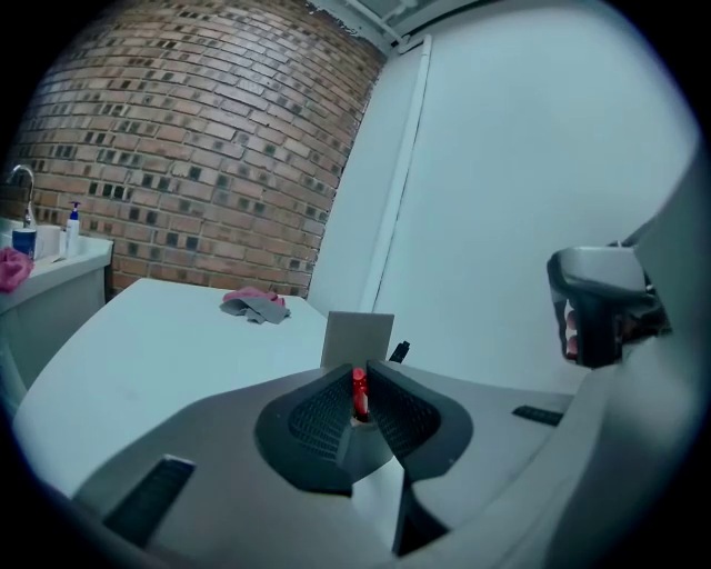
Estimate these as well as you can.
Q: Need depth of the spot at x=492, y=358 from the camera. In cm, please. Roughly is fine. Answer in a sentence.
A: As far as I can tell, the spot at x=492, y=358 is 24 centimeters from the camera.
Q: How do the spot at x=400, y=351 and the spot at x=359, y=327 compare, which is closer to the camera? Answer in a sentence.
A: Of the two, the spot at x=400, y=351 and the spot at x=359, y=327, the one nearest the camera is the spot at x=359, y=327.
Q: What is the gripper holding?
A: A small red object is between the gripper's jaws, though it's not clear what it is or whether it's firmly held.
Q: In three-dimensional space, how far apart are the spot at x=357, y=336 and the spot at x=400, y=351 (cm)? Roughly is fine. Answer in a sentence.
A: From the spot at x=357, y=336 to the spot at x=400, y=351 it is 6 centimeters.
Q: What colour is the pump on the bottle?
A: Blue.
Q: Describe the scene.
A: A gripper with dark jaws reaches over a white table beside a white wall, with a pink and grey cloth lying near the table's far edge. A brick wall stands behind, and on the left is a sink area with a curved metal tap, a pump bottle and a pink cloth. Part of another gripper or handheld device, with fingers around it, shows on the right.
Q: What depth would a depth sensor at the camera report for the spot at x=357, y=336 (cm)? Roughly is fine. Answer in a sentence.
A: Along the camera's viewing axis, the spot at x=357, y=336 is 14 centimeters out.
